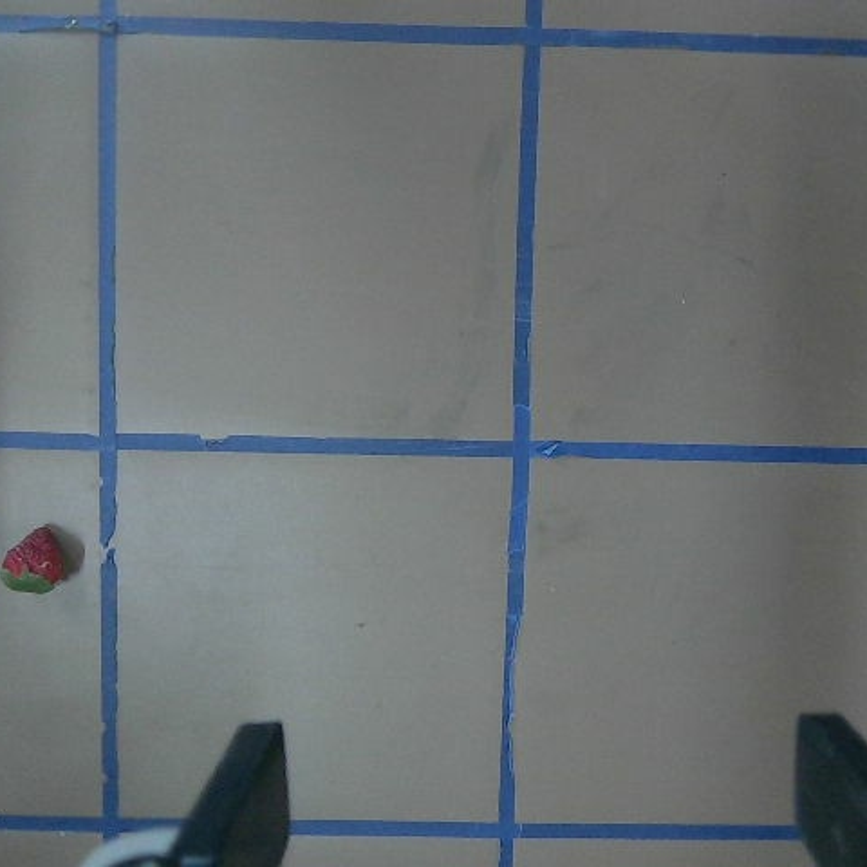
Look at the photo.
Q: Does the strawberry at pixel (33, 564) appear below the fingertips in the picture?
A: No.
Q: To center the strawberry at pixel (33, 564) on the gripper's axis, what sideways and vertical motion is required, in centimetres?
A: Left: 26.3 cm / down: 4.7 cm.
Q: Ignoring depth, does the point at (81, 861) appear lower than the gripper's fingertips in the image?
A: Yes.
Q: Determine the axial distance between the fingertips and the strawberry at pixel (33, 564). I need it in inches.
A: Approx. 12.0 in.
